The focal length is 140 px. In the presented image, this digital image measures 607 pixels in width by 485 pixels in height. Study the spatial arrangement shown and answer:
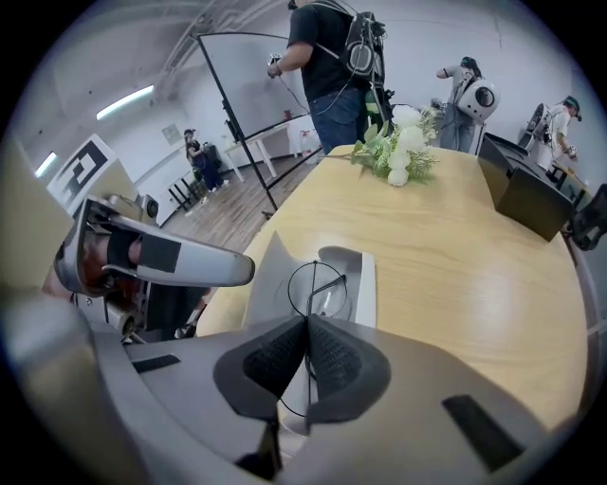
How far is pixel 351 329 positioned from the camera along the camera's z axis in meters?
0.080

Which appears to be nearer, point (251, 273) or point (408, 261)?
point (251, 273)

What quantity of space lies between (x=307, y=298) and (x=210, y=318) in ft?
0.509

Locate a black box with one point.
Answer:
(526,194)

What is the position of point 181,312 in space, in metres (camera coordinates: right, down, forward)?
(-0.120, 0.063, 0.104)

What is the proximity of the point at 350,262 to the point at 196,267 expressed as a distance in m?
0.152

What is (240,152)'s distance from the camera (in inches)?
127.08

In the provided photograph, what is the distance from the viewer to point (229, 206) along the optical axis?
235.6cm

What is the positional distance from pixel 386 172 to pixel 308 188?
164mm

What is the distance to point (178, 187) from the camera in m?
3.000

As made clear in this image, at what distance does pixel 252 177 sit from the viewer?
2.915 metres

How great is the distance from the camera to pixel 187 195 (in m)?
3.273

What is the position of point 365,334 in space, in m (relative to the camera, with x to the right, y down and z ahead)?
(0.034, 0.051, 0.072)

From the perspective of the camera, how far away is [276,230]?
0.825 feet

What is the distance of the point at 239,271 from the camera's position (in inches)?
3.16

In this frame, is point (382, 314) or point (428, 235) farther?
point (428, 235)

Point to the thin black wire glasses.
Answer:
(322,283)

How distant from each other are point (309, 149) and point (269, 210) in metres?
1.481

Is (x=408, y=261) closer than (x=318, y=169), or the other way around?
(x=408, y=261)
